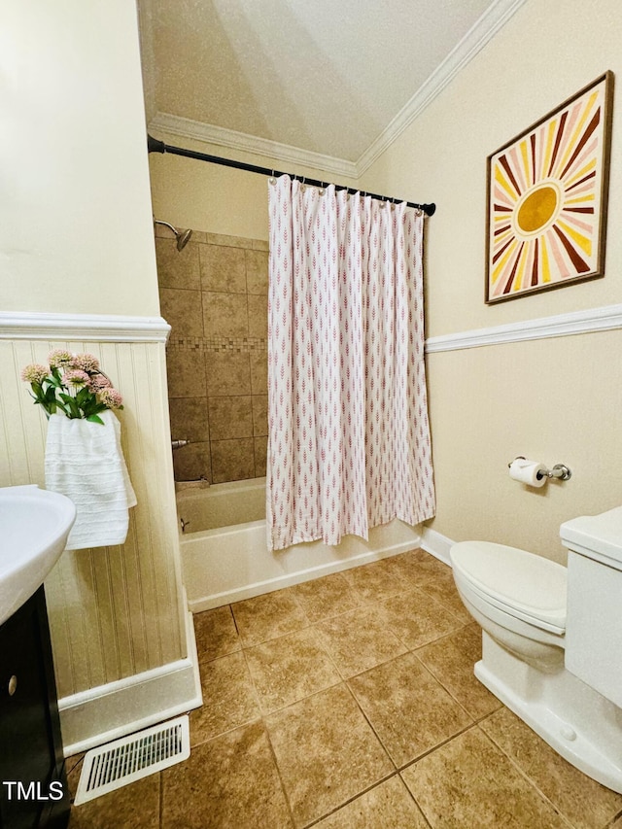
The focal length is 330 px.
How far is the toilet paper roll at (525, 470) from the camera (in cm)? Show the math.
Edge pixels: (508, 465), (546, 479)
Physical size: about 16.0 cm
Size in the image = sqrt((546 - 508)^2 + (479 - 465)^2) = 40 px
Distance = focal length * physical size / size in the image = 330 * 16.0 / 40 = 132.0 cm
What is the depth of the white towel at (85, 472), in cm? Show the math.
Edge pixels: (60, 414), (89, 549)
Physical size: about 34.2 cm
Size in the image = sqrt((89 - 60)^2 + (549 - 414)^2) = 138 px
Distance = focal length * physical size / size in the image = 330 * 34.2 / 138 = 81.8 cm
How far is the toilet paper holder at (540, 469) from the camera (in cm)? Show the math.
Edge pixels: (508, 467), (570, 470)
Physical size: about 24.3 cm
Size in the image = sqrt((570 - 508)^2 + (470 - 467)^2) = 62 px
Distance = focal length * physical size / size in the image = 330 * 24.3 / 62 = 129.3 cm
